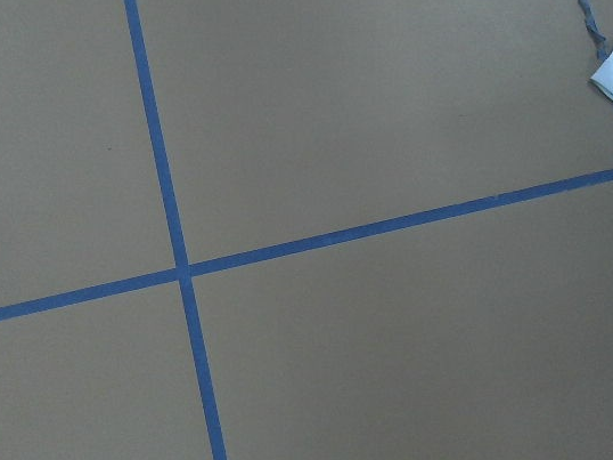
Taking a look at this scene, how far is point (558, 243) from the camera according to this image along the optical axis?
1.466 ft

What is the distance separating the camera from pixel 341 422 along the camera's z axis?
416mm

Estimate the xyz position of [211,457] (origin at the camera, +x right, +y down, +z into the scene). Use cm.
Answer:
(-7.3, 17.4, 40.7)

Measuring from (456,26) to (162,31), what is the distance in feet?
0.854

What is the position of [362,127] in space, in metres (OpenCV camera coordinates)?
(0.049, -0.088, 0.455)

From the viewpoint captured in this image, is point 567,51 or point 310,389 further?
point 567,51

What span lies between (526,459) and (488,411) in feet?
0.155

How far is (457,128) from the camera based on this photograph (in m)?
0.459

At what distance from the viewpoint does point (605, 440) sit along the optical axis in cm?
42.3

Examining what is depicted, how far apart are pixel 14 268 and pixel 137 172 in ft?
0.399

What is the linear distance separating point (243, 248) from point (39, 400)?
19.3 centimetres

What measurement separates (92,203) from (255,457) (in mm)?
239

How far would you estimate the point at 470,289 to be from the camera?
0.437m

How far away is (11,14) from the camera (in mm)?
456

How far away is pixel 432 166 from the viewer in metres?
0.452

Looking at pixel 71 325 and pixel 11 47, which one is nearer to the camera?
pixel 71 325

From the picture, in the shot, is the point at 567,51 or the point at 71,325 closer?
the point at 71,325

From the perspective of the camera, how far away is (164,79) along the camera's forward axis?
0.453 m

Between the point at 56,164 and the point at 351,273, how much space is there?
0.847 ft

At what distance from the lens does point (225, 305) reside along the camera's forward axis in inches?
16.78

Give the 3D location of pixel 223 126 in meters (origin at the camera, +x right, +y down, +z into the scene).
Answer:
(-0.070, -0.088, 0.449)
